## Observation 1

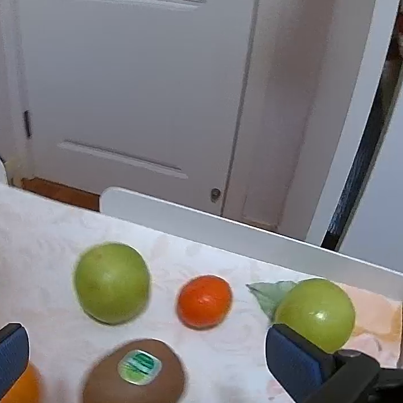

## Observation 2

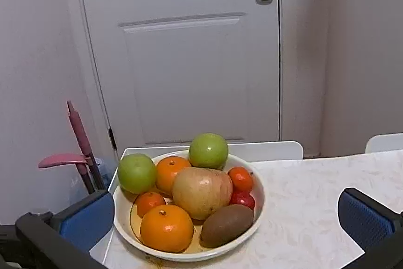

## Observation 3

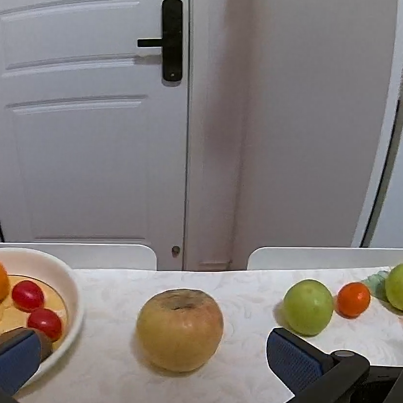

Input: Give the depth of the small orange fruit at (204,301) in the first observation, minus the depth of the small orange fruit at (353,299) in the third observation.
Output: -6.6 cm
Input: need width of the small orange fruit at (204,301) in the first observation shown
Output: roughly 3.8 cm
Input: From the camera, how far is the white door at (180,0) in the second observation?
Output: roughly 126.9 cm
